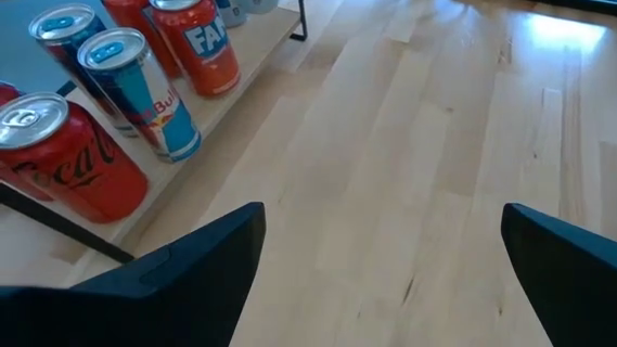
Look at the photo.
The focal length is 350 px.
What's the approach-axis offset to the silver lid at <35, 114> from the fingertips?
Roughly 15.6 cm ahead of the tips.

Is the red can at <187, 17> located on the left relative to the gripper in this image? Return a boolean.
true

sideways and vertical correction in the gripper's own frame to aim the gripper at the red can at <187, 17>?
You'd move 17.2 cm to the left and 6.6 cm up.

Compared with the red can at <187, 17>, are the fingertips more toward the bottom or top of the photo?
The fingertips are closer to the bottom edge than the red can at <187, 17>.

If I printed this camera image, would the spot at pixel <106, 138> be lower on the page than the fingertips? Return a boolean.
False.

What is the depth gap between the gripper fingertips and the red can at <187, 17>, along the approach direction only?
Roughly 27.1 cm ahead of the tips.

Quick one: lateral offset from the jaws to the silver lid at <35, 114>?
About 24.5 cm to the left.

